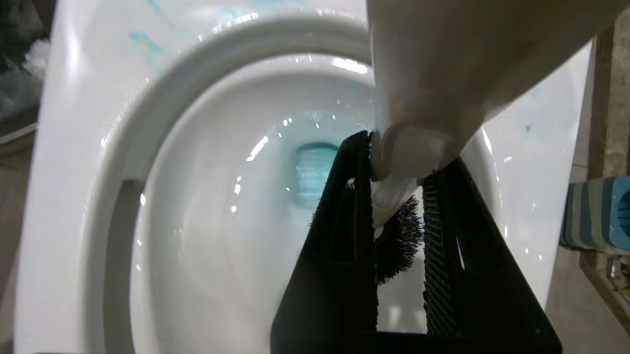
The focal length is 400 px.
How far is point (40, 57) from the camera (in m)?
0.549
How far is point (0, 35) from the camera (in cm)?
50.7
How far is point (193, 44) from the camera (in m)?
0.289
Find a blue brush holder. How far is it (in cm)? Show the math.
Location: (624, 209)
Endpoints: (620, 251), (625, 176)
Size in the image = √((625 - 620)² + (251 - 176)²) = 75 px
True size ≈ 10.2 cm
Distance from the camera = focal length · true size / size in the image = 400 · 10.2 / 75 = 54.4 cm
